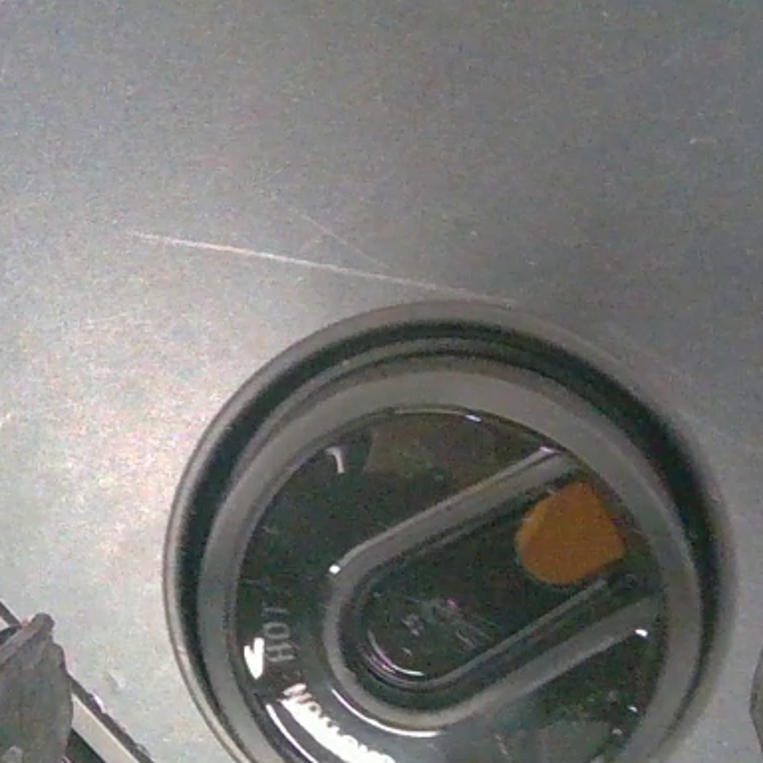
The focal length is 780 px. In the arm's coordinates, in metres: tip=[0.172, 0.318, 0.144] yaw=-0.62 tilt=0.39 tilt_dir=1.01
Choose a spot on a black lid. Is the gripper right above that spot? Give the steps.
Black lid: pixel (446, 601)
Going straight down, the gripper lands at: (411, 621)
Offset right in the image ≈ 0.004 m
Offset up in the image ≈ 0.003 m
Image right, in the arm's axes = (cos(yaw), sin(yaw)) = (cos(-0.62), sin(-0.62)) = (0.814, -0.581)
Image up, in the arm's axes = (-sin(yaw), cos(yaw)) = (0.581, 0.814)
Move = offset right × image right + offset up × image up = 0.004 × (0.814, -0.581) + 0.003 × (0.581, 0.814) = (0.005, 0.000) m
New position = tip + move = (0.172, 0.318) + (0.005, 0.000) = (0.177, 0.318) m
Distance to move = √(0.005² + 0.000²) = 0.005 m
Lined up (within 0.02 m)? 0.005 < 0.02, so yes
